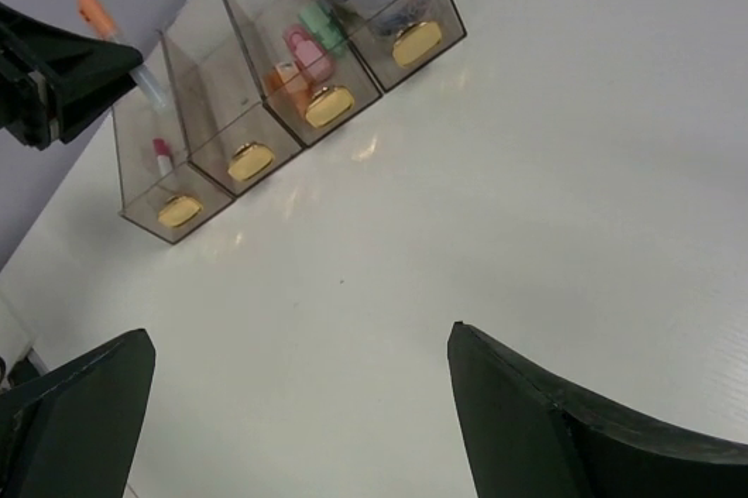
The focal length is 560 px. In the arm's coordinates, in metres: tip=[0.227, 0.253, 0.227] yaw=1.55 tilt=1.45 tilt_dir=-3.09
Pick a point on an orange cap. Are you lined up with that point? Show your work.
Orange cap: pixel (92, 9)
Spot straight below the gripper: (506, 474)
Error right in the picture ≈ -0.209 m
Error up in the picture ≈ 0.339 m
Picture right, in the arm's axes = (cos(yaw), sin(yaw)) = (cos(1.55), sin(1.55)) = (0.021, 1.000)
Picture up, in the arm's axes = (-sin(yaw), cos(yaw)) = (-1.000, 0.021)
Move = error right × picture right + error up × picture up = -0.209 × (0.021, 1.000) + 0.339 × (-1.000, 0.021) = (-0.343, -0.202) m
New position = tip + move = (0.227, 0.253) + (-0.343, -0.202) = (-0.116, 0.051) m
Length of the move = √((-0.343)² + (-0.202)²) = 0.398 m
Lined up (within 0.02 m)? 0.398 ≥ 0.02, so no
